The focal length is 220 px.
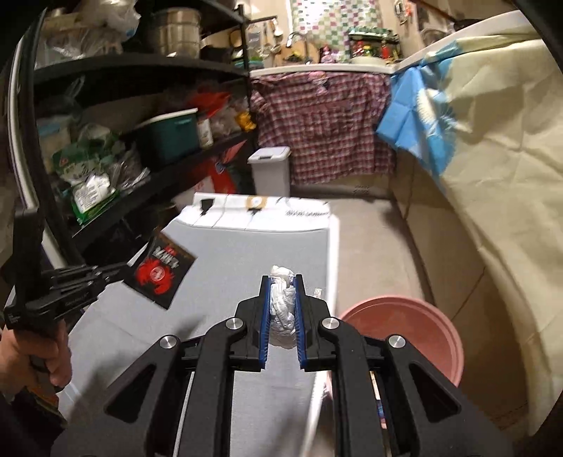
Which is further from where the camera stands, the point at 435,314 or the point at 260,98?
the point at 260,98

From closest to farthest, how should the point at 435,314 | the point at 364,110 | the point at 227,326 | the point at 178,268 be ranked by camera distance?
the point at 227,326 < the point at 178,268 < the point at 435,314 < the point at 364,110

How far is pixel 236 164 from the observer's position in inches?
48.17

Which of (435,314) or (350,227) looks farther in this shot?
(350,227)

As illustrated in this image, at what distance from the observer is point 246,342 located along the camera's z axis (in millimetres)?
69

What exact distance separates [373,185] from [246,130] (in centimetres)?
83.4

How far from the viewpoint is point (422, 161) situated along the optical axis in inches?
21.87

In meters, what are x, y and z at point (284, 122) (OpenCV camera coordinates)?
(0.021, -0.616, 1.122)

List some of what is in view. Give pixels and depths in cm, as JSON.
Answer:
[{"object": "crumpled white tissue", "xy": [282, 309], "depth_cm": 10.4}, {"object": "basin", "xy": [415, 330], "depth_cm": 34.1}]

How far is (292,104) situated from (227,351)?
48.88 inches

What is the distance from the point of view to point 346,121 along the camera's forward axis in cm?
104.1

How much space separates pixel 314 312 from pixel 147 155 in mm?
711

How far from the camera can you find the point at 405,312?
1.147ft

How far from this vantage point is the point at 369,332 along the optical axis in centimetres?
38.6

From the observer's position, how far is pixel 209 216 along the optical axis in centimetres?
60.4

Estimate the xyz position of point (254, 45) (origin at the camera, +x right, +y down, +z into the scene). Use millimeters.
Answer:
(-224, -1535, 1297)

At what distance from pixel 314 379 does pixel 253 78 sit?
1330 millimetres

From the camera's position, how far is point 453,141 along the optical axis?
1.085ft
